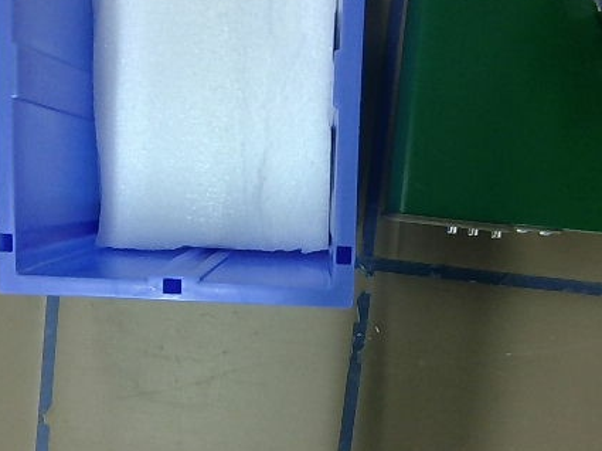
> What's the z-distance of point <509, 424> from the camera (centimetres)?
~50.1 centimetres.
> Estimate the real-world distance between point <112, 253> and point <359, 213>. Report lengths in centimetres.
~18.0 centimetres.
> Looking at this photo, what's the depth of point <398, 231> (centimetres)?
~49.2 centimetres.
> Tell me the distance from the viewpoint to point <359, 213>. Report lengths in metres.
~0.491 metres.
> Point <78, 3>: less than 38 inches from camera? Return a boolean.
True
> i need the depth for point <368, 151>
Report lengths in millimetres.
~487 millimetres.
